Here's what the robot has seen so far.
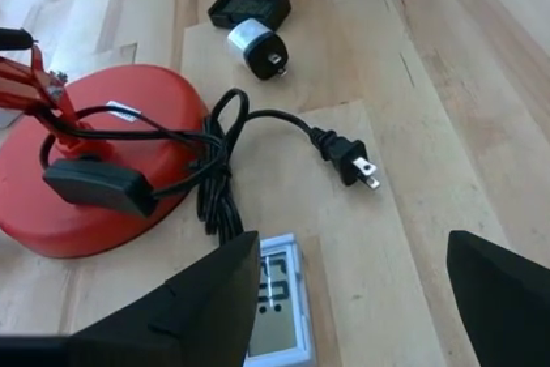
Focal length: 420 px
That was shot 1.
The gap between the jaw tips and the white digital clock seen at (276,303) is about 0.10m.
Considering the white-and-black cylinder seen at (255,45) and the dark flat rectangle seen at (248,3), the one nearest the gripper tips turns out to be the white-and-black cylinder.
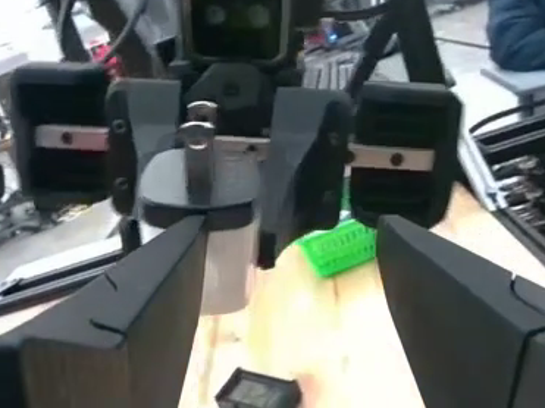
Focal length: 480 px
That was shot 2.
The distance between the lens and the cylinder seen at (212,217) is 0.11m.
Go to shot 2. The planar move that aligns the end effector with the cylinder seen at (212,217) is 0.02m left and 0.00m up.
